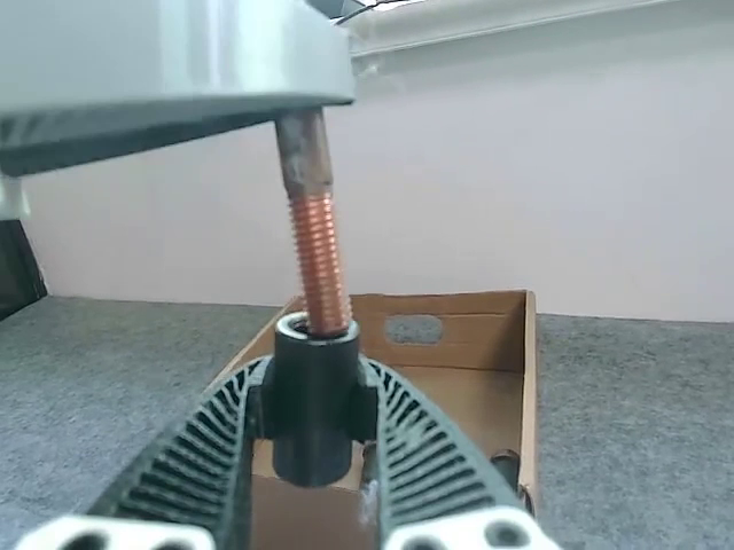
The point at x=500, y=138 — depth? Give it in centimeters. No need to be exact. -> 41
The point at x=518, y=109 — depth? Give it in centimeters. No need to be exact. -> 40
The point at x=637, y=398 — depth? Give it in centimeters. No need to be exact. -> 33
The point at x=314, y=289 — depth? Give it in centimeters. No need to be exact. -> 11
